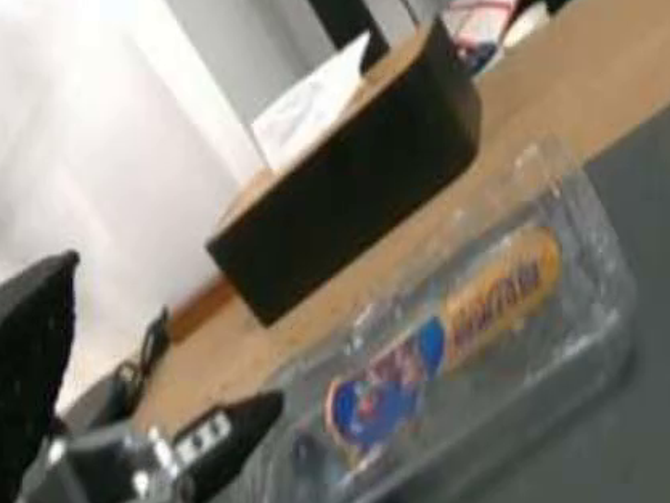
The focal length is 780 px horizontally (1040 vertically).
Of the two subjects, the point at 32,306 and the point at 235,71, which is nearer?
the point at 32,306

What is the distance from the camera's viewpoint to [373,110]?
58.9cm

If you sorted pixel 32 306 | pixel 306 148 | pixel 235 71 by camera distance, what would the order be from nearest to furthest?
pixel 32 306 → pixel 306 148 → pixel 235 71

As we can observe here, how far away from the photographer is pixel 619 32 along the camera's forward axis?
1.845ft

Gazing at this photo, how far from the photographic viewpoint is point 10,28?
82.5 centimetres

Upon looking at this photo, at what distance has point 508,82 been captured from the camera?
655 millimetres

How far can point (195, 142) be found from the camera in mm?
815

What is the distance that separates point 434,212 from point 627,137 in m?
0.171

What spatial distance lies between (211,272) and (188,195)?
0.073 m

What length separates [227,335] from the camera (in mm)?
764

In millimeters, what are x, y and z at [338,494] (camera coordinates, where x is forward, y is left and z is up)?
(370, -2, -87)

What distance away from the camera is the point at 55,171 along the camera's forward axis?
88.5 cm

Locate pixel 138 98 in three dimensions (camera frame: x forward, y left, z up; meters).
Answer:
(0.815, 0.205, 0.119)

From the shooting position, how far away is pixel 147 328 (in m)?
0.944

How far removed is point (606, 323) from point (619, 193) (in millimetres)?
120

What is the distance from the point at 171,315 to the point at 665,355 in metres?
0.638

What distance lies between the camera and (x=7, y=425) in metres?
0.099

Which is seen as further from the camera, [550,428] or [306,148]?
[306,148]

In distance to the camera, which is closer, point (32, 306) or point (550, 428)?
point (32, 306)

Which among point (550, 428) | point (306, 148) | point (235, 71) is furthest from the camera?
point (235, 71)

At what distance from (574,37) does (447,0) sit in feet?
2.467

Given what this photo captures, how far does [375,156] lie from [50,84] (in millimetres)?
421

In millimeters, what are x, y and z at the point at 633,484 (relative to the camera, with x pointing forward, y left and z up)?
(287, -111, -65)
